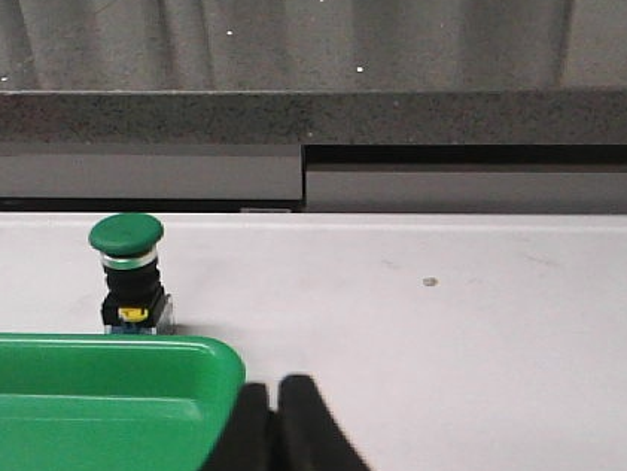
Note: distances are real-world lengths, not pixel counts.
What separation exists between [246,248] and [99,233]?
15.3 centimetres

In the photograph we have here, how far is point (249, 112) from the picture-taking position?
0.51 metres

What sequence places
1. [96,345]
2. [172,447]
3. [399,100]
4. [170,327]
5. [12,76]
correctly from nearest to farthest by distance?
[172,447] → [96,345] → [170,327] → [399,100] → [12,76]

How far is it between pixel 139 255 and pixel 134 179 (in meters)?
0.20

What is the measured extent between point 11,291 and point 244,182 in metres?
0.18

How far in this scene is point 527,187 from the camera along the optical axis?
54.7cm

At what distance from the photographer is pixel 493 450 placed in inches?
13.65

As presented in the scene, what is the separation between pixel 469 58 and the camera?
21.85 inches

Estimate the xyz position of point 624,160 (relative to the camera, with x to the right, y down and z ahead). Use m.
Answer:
(0.219, -0.053, 0.536)

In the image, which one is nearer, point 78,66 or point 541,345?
point 541,345

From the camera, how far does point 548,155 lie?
54.0 cm

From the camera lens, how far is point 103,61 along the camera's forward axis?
1.875 feet

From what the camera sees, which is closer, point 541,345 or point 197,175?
point 541,345

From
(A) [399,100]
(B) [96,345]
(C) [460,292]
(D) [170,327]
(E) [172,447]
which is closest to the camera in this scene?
(E) [172,447]

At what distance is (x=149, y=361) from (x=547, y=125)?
30.6cm

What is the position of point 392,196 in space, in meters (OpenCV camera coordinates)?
(0.059, -0.030, 0.555)

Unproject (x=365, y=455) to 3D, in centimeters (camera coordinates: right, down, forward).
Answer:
(2.4, 10.2, 34.3)

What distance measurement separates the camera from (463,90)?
0.50m

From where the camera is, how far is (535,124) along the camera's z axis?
1.648 feet

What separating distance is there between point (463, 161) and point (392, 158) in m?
0.05

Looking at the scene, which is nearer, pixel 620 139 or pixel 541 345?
pixel 541 345

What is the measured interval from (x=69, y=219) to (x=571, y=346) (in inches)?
14.24

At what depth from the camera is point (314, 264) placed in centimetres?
49.1
